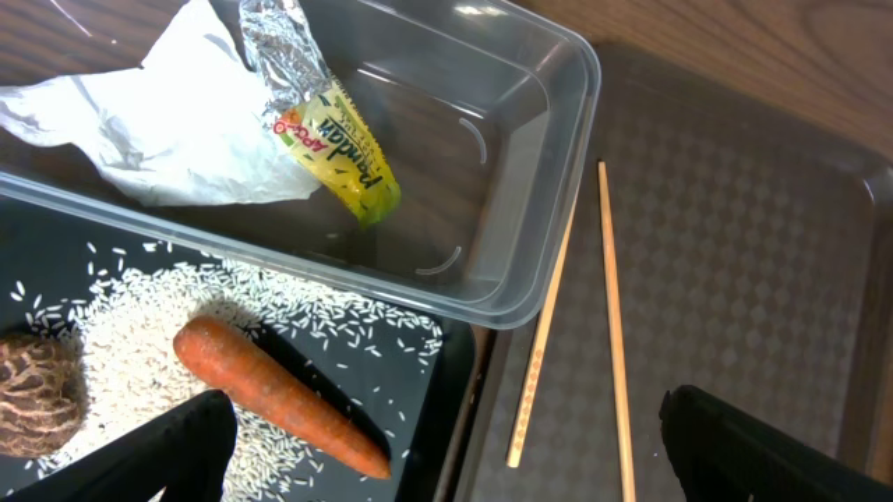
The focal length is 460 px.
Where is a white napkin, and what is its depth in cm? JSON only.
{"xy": [159, 119], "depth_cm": 23.2}
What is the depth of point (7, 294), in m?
0.225
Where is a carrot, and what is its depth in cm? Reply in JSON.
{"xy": [225, 360], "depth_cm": 22.0}
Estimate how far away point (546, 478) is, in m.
0.283
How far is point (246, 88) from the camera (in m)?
0.239
